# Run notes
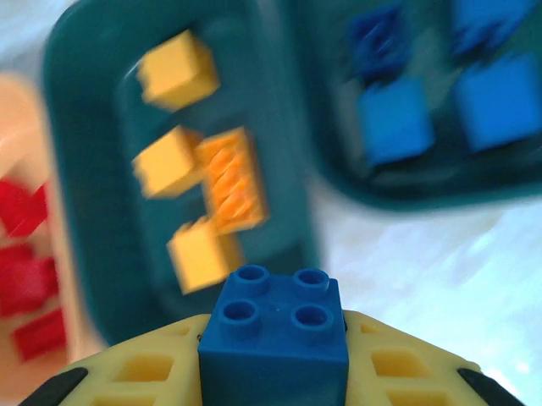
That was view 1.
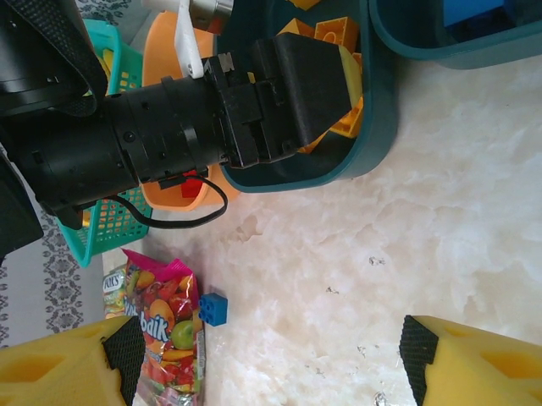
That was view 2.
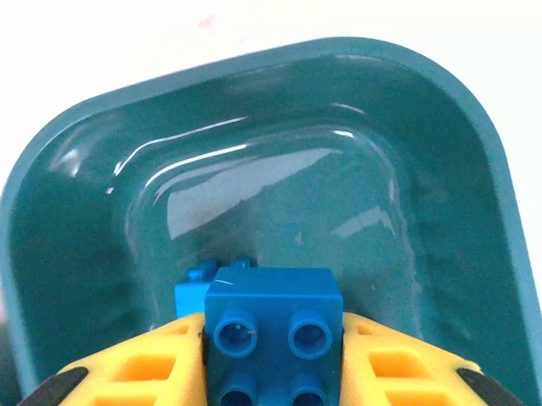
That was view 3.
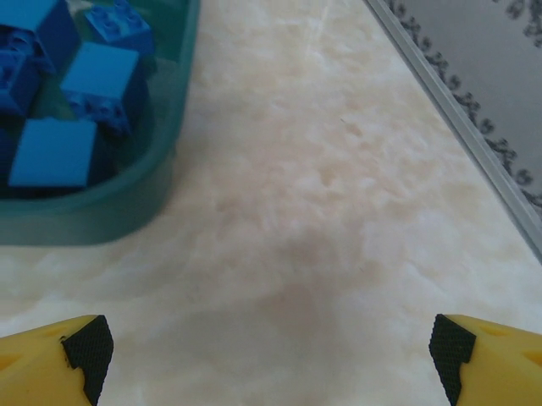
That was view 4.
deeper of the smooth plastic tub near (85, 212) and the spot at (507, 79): The spot at (507, 79).
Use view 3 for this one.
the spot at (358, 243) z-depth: 0.162 metres.
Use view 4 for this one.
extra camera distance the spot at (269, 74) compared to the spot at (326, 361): 0.089 metres.
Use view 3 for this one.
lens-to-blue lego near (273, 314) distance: 0.075 metres.
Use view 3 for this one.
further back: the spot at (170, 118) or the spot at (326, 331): The spot at (170, 118).
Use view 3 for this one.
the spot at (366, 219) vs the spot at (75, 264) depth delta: 0.028 metres.
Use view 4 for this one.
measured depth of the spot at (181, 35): 0.252 metres.
